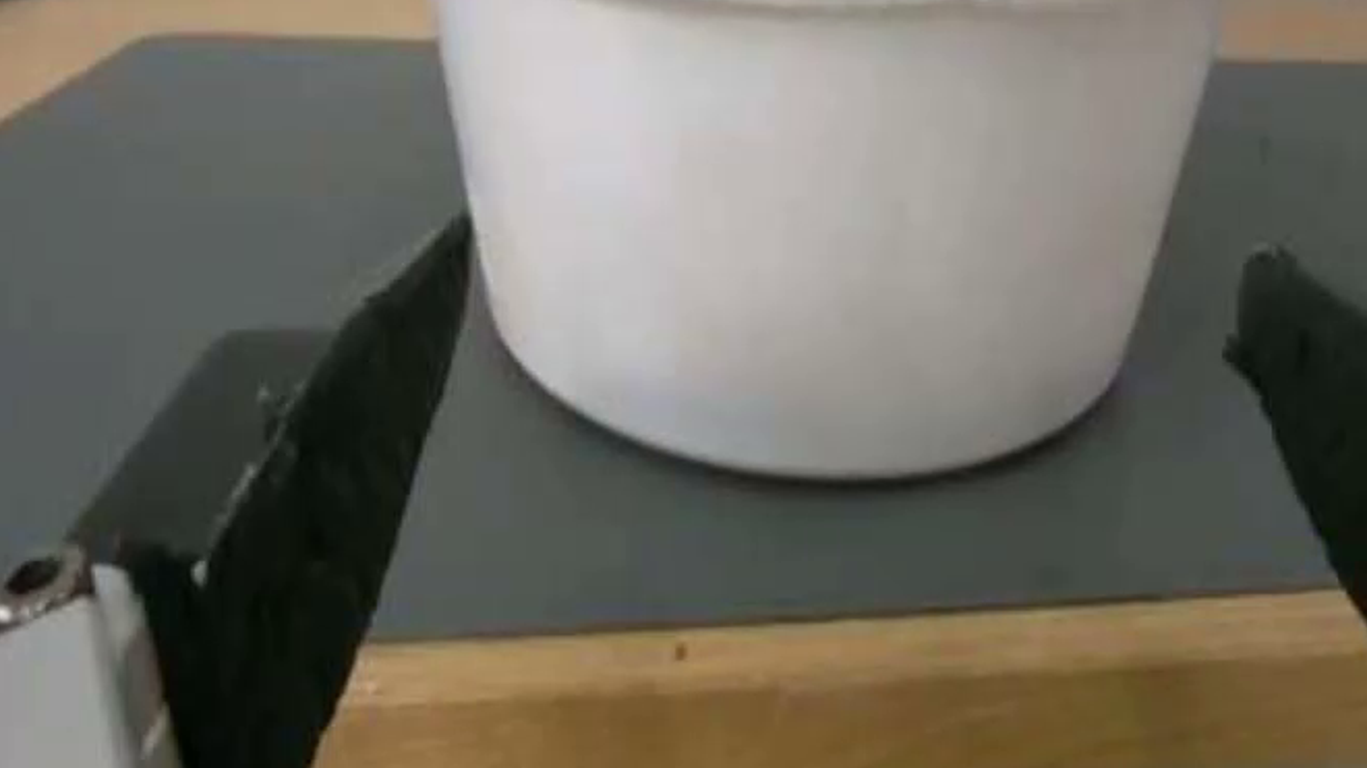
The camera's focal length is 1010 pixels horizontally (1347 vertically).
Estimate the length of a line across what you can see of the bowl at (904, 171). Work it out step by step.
Physical size ~ 18.0 cm
Edges: (453, 131), (1173, 195)
Size in the image = sqrt((1173 - 453)**2 + (195 - 131)**2) = 723 px
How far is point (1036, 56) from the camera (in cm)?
21.0
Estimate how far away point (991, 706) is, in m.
0.203
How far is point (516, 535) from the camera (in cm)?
22.5
